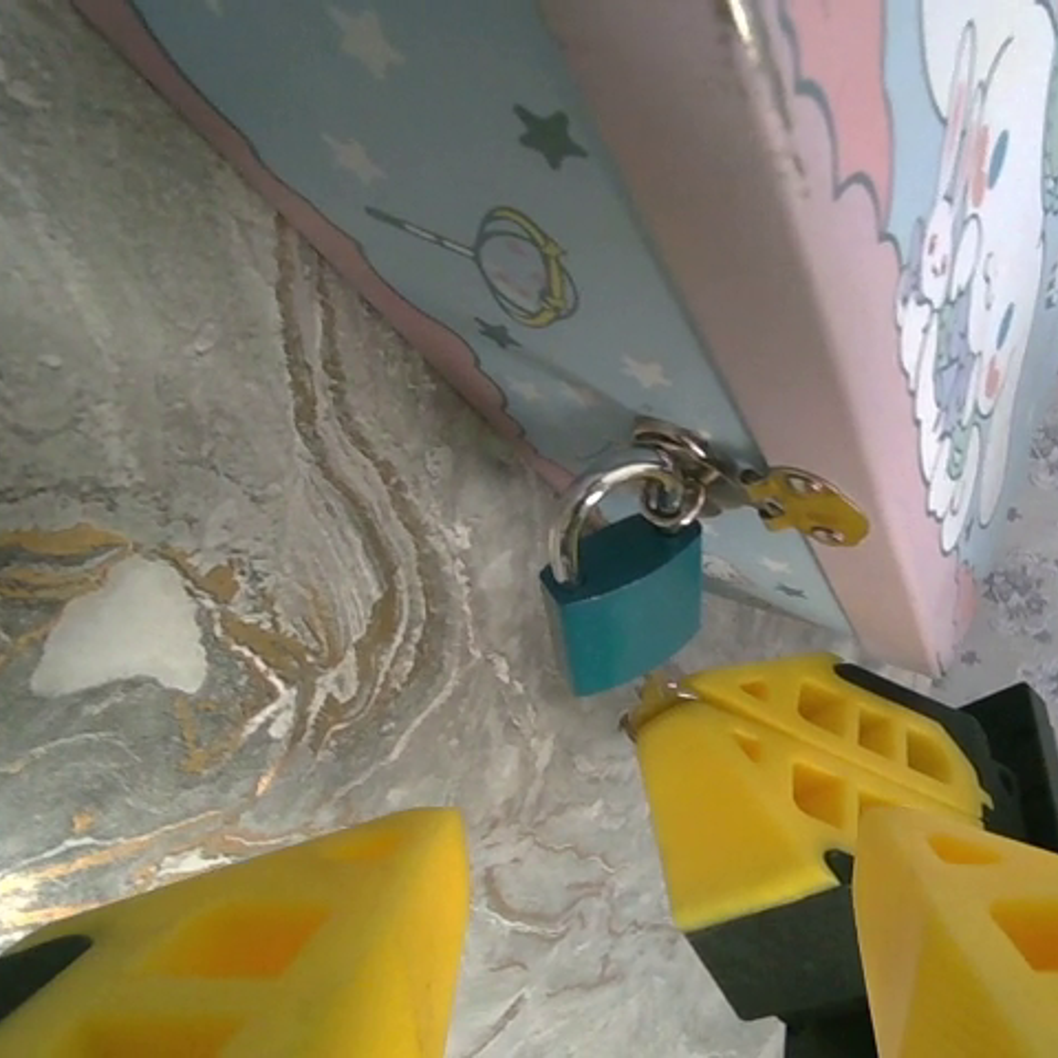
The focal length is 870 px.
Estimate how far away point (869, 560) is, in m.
0.13
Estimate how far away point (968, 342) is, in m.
0.12
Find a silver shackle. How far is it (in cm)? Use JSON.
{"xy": [629, 463], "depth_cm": 11.7}
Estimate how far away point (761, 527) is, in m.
0.14
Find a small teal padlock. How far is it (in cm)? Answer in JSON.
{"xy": [624, 594], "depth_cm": 12.4}
